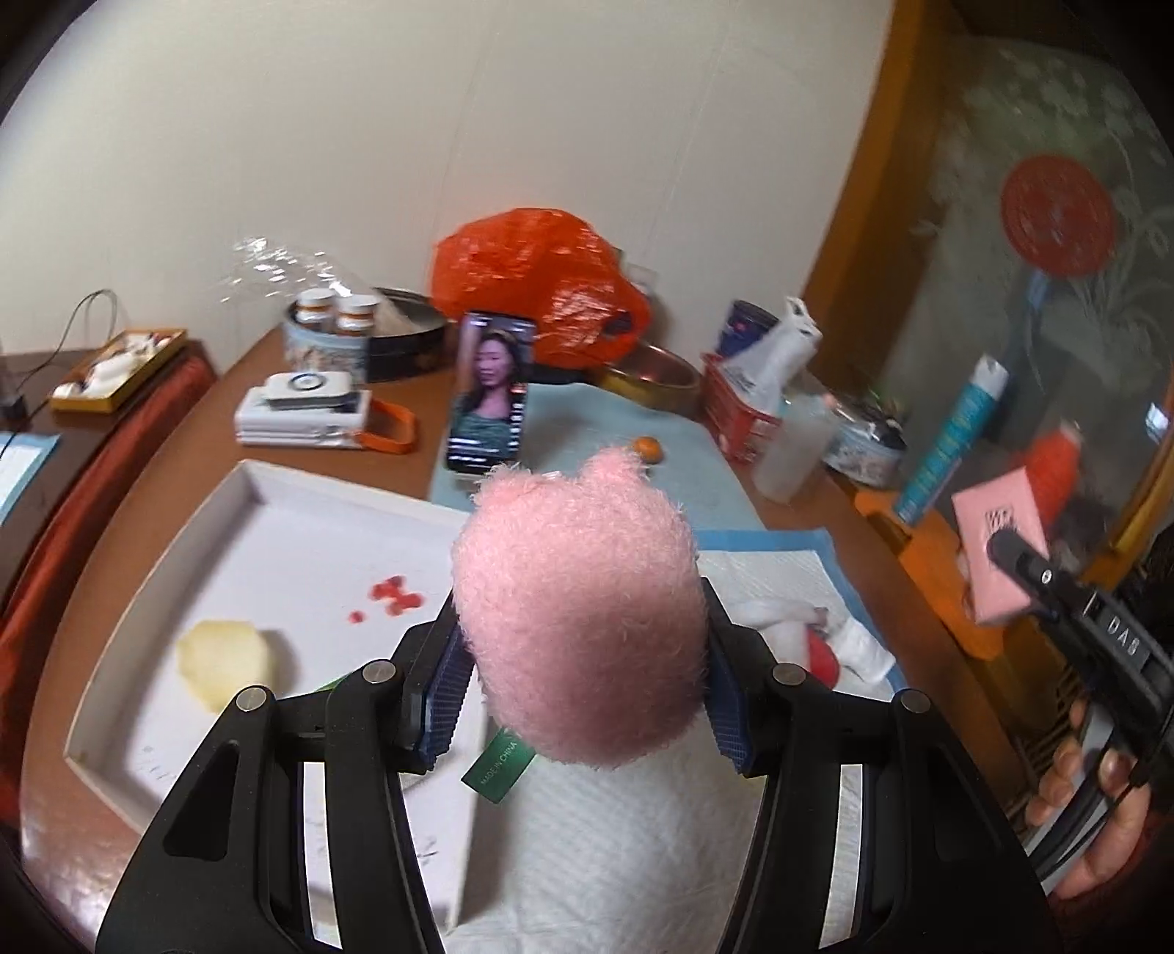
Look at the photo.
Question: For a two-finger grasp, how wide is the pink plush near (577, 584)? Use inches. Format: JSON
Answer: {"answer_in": 2.0}

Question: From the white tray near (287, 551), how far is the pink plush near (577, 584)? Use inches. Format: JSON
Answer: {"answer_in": 13.0}

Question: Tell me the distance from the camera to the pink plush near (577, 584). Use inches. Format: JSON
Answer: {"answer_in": 3.3}

